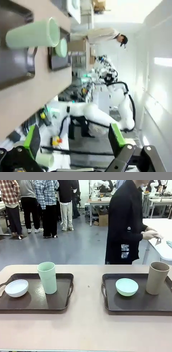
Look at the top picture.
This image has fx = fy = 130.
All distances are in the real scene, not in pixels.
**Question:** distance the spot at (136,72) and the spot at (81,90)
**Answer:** 325.5 centimeters

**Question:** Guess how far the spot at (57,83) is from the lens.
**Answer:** 83.8 centimeters

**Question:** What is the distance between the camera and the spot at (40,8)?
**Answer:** 54.8 centimeters

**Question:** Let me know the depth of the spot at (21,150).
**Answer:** 8.8 centimeters

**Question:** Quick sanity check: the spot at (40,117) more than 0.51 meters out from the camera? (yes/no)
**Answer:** yes

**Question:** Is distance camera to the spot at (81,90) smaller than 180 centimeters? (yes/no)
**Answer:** no

